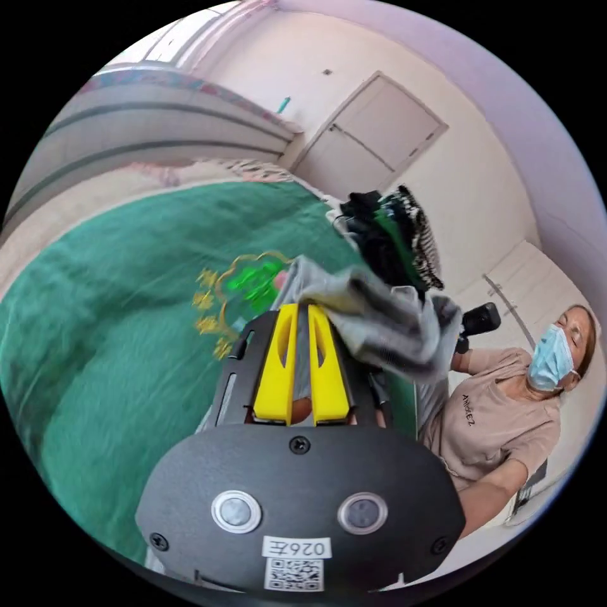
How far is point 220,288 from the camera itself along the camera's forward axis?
29.2 cm

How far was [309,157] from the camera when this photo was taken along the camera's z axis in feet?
6.82

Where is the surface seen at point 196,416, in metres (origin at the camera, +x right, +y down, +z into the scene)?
(-0.132, 0.130, 0.169)

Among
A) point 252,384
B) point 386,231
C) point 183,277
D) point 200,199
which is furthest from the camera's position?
point 386,231

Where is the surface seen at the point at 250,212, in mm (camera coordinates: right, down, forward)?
(-157, -280, 461)

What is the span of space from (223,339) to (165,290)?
122mm

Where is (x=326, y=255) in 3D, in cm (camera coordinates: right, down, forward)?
(7.5, -18.6, 59.7)

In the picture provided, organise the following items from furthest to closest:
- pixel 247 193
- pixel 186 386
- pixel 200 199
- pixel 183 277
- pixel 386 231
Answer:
1. pixel 386 231
2. pixel 247 193
3. pixel 200 199
4. pixel 183 277
5. pixel 186 386

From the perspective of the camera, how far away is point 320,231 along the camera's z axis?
2.297ft

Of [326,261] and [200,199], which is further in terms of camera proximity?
[326,261]

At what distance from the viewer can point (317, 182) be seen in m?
2.28

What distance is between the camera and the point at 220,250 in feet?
1.09

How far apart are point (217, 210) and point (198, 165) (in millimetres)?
377

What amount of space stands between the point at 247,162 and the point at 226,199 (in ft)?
2.04

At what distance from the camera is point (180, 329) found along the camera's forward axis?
0.714 feet

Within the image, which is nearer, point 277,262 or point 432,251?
point 277,262

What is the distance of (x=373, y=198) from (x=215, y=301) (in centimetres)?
90.4

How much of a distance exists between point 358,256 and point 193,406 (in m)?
0.84

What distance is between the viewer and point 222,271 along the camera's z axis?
1.027ft

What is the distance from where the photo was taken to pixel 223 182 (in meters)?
0.48

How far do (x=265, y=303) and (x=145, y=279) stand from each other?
216 mm

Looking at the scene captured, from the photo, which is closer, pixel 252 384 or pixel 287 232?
pixel 252 384

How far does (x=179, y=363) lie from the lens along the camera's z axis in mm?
192
